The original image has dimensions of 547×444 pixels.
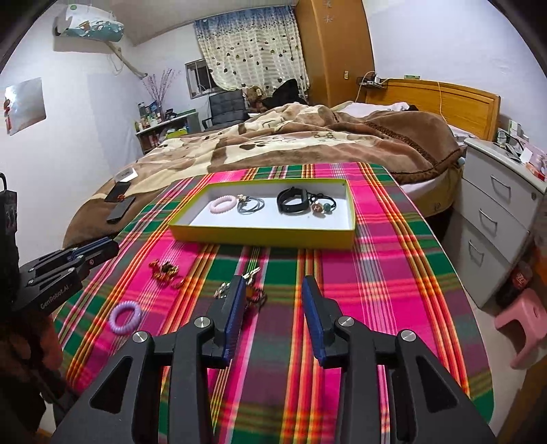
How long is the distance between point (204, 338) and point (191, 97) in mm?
3003

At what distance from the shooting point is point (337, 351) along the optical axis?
67 mm

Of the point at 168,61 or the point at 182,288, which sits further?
the point at 168,61

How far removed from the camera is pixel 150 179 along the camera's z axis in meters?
0.779

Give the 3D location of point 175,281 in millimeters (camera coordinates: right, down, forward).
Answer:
(-129, 70, 254)

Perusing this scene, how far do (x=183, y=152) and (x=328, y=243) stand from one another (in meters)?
1.063

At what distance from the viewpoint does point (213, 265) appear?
0.888ft

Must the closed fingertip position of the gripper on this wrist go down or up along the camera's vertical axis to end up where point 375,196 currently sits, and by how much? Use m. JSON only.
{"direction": "up", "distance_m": 0.097}

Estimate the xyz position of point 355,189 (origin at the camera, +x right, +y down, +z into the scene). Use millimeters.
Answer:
(163, -78, 384)

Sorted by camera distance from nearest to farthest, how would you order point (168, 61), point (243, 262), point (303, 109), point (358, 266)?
point (358, 266) → point (243, 262) → point (303, 109) → point (168, 61)

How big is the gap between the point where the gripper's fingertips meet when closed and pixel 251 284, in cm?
11.4

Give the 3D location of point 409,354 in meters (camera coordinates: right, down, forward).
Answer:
(0.050, 0.045, 0.054)

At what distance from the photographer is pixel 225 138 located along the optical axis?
3.731 feet

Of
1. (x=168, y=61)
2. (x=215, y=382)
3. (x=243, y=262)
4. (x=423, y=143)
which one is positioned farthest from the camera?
(x=168, y=61)

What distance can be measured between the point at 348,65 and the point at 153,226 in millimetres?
2175

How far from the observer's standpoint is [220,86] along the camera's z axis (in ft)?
6.961

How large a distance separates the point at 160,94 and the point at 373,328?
314.1cm

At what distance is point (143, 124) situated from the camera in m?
2.049

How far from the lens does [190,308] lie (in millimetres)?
217

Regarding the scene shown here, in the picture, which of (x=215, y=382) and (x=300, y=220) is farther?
(x=300, y=220)

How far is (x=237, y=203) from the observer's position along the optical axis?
399mm

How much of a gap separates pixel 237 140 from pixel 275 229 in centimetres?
94.5

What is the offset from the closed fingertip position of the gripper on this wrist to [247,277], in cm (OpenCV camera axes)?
(-3.0, 2.0, 11.4)

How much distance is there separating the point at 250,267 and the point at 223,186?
221 millimetres

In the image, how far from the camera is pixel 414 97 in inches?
40.89

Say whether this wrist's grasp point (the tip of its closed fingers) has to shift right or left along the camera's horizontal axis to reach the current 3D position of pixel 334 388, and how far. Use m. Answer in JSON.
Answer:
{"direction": "right", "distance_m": 0.050}

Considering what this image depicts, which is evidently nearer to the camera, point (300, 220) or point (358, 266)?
point (358, 266)
